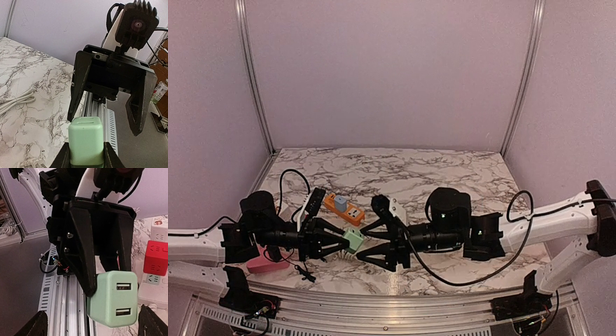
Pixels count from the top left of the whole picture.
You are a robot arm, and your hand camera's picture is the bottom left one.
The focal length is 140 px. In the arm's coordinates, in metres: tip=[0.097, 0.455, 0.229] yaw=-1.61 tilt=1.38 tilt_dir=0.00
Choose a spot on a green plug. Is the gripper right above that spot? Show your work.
Green plug: pixel (113, 298)
Spot straight below the gripper: (92, 321)
Gap right in the picture ≈ 0.018 m
Gap up in the picture ≈ 0.007 m
Picture right, in the arm's axes = (cos(yaw), sin(yaw)) = (cos(-1.61), sin(-1.61)) = (-0.039, -0.999)
Picture up, in the arm's axes = (-sin(yaw), cos(yaw)) = (0.999, -0.039)
Move = gap right · picture right + gap up · picture up = 0.018 · (-0.039, -0.999) + 0.007 · (0.999, -0.039) = (0.006, -0.018) m
Target = tip + move = (0.097, 0.455) + (0.006, -0.018) = (0.103, 0.437) m
Length of the move = √(0.006² + (-0.018)²) = 0.019 m
Lined up (within 0.02 m)? 0.019 < 0.02, so yes
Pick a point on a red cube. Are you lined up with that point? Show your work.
Red cube: pixel (156, 258)
Spot straight below the gripper: (92, 321)
Gap right in the picture ≈ 0.126 m
Gap up in the picture ≈ 0.172 m
Picture right, in the arm's axes = (cos(yaw), sin(yaw)) = (cos(-1.61), sin(-1.61)) = (-0.039, -0.999)
Picture up, in the arm's axes = (-sin(yaw), cos(yaw)) = (0.999, -0.039)
Move = gap right · picture right + gap up · picture up = 0.126 · (-0.039, -0.999) + 0.172 · (0.999, -0.039) = (0.167, -0.133) m
Target = tip + move = (0.097, 0.455) + (0.167, -0.133) = (0.264, 0.322) m
Length of the move = √(0.167² + (-0.133)²) = 0.213 m
Lined up (within 0.02 m)? 0.213 ≥ 0.02, so no
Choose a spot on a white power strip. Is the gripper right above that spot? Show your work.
White power strip: pixel (155, 290)
Spot straight below the gripper: (92, 321)
Gap right in the picture ≈ 0.116 m
Gap up in the picture ≈ 0.128 m
Picture right, in the arm's axes = (cos(yaw), sin(yaw)) = (cos(-1.61), sin(-1.61)) = (-0.039, -0.999)
Picture up, in the arm's axes = (-sin(yaw), cos(yaw)) = (0.999, -0.039)
Move = gap right · picture right + gap up · picture up = 0.116 · (-0.039, -0.999) + 0.128 · (0.999, -0.039) = (0.123, -0.121) m
Target = tip + move = (0.097, 0.455) + (0.123, -0.121) = (0.220, 0.334) m
Length of the move = √(0.123² + (-0.121)²) = 0.173 m
Lined up (within 0.02 m)? 0.173 ≥ 0.02, so no
